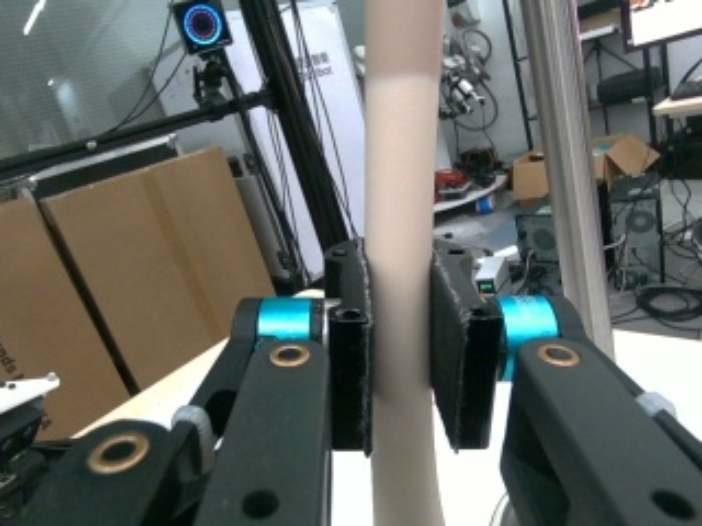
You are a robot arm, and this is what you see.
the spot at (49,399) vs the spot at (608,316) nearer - The spot at (608,316)
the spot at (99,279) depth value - 180cm
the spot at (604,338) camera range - 22cm
